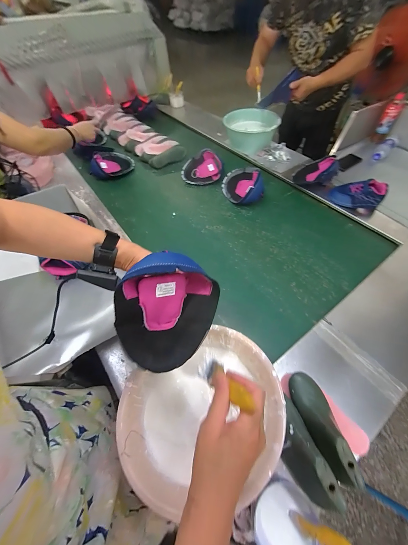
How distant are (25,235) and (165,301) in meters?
0.23

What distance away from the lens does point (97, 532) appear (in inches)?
13.50

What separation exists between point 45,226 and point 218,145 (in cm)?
134.1

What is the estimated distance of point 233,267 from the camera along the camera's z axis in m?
0.80

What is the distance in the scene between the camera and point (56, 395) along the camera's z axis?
0.46m

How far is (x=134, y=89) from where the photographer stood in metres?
1.90

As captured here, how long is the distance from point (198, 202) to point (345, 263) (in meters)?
0.69

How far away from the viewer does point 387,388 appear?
48.1cm

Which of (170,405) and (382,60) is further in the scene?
(382,60)

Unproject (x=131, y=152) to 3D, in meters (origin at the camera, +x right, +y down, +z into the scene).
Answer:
(-0.442, -0.759, 1.446)

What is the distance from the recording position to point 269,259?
0.79 metres

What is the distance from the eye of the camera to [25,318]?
27.03 inches

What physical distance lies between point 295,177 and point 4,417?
4.073 ft

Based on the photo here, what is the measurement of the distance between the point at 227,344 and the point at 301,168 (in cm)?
98.2

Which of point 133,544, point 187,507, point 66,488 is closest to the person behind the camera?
point 187,507

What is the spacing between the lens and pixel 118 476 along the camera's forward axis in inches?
16.92

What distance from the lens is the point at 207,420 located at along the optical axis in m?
0.24

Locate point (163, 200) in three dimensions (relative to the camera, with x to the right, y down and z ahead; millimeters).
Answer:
(-188, -355, 1112)

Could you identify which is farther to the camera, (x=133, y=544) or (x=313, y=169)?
(x=313, y=169)

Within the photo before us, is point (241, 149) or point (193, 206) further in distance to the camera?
point (241, 149)

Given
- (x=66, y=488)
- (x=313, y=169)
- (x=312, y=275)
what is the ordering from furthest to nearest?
1. (x=313, y=169)
2. (x=312, y=275)
3. (x=66, y=488)

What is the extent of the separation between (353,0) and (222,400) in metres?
1.59

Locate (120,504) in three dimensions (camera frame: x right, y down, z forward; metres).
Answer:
(-0.164, 0.470, 0.445)
